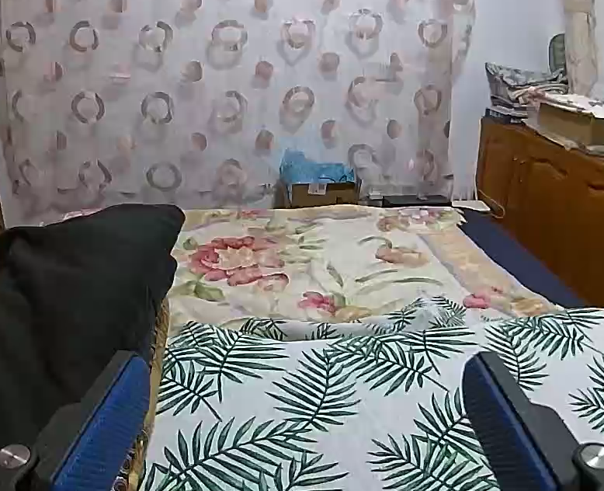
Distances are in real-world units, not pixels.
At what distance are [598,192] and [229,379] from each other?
1582mm

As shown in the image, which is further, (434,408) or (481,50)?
(481,50)

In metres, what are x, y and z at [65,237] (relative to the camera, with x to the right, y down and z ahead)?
(-0.180, -0.006, 0.336)

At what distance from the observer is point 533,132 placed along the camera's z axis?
1841mm

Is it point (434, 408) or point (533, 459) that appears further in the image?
point (434, 408)

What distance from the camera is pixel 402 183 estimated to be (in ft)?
7.323

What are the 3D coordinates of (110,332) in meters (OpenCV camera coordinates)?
(-0.125, 0.057, 0.293)

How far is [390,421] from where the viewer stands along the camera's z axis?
35.6 centimetres

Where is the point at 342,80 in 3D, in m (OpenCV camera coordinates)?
(0.178, -0.722, 2.020)

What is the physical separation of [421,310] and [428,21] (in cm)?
159.0

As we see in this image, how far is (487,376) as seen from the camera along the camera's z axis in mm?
104

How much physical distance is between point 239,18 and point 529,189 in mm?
1436

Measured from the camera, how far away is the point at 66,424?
0.276ft

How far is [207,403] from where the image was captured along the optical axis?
36.8 cm

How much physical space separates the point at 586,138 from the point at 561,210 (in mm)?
303

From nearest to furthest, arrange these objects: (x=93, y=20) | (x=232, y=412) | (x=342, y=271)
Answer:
(x=232, y=412) → (x=342, y=271) → (x=93, y=20)

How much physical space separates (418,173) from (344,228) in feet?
3.308

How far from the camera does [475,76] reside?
2123 millimetres

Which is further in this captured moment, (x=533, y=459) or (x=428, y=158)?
(x=428, y=158)

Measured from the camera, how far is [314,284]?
105.0 cm

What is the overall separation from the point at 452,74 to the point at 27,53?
1.923 m

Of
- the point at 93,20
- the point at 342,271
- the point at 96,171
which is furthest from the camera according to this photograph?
the point at 96,171

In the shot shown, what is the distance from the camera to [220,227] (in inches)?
52.72
